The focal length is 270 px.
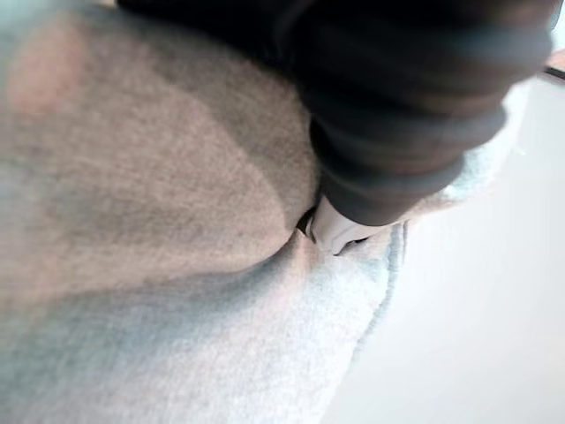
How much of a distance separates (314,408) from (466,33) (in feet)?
0.366

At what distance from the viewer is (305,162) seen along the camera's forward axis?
0.075 m

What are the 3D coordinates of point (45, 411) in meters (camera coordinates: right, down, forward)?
(-0.050, 0.039, 0.054)

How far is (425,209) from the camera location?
82 millimetres

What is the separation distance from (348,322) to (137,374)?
0.240 ft

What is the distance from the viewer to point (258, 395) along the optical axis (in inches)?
3.20

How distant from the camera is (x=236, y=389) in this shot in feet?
0.253

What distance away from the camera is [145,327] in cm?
6.7

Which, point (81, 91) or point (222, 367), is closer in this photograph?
point (81, 91)

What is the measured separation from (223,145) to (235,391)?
6.9 centimetres

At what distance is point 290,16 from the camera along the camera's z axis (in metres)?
0.051

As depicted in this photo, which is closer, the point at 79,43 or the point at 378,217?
the point at 79,43

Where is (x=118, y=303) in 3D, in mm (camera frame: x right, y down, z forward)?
(-42, 21, 65)

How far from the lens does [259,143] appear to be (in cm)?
7.1

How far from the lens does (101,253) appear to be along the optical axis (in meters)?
0.061

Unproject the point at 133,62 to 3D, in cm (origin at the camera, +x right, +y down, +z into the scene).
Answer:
(-3.2, -3.3, 5.6)

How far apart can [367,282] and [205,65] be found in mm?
95

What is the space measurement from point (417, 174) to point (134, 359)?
0.266 ft

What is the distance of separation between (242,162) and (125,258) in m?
0.036

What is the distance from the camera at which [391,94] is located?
0.159ft
